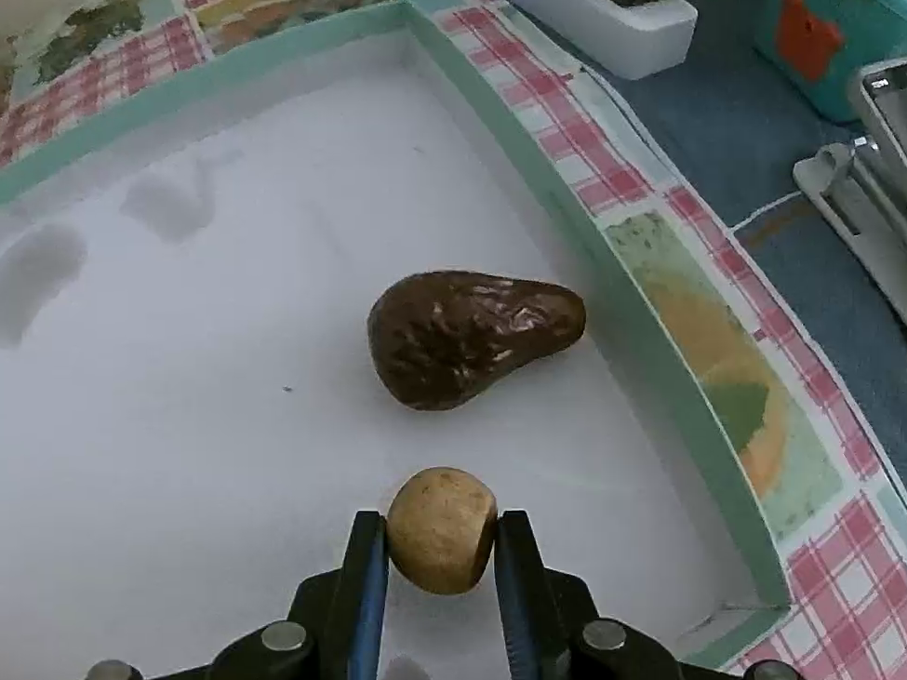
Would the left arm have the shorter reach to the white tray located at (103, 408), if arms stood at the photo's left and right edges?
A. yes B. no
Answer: A
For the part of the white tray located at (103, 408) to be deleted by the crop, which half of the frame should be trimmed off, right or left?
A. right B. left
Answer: B
